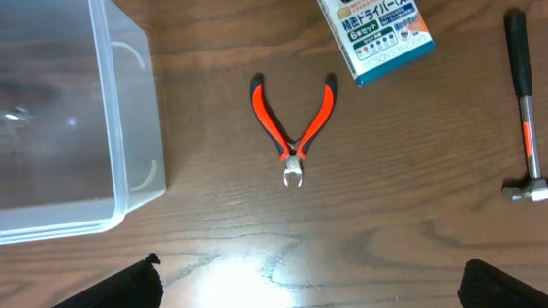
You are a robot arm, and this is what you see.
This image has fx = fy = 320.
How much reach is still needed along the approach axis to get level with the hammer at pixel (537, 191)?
0.194 metres.
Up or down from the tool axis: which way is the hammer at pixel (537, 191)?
Down.
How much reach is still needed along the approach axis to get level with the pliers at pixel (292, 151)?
0.217 metres.
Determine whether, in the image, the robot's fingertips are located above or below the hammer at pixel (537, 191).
Below.
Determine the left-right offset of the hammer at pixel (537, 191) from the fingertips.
0.220 metres to the right.
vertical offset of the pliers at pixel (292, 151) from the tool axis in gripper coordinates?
0.040 metres down.
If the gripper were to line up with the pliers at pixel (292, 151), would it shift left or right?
Left.
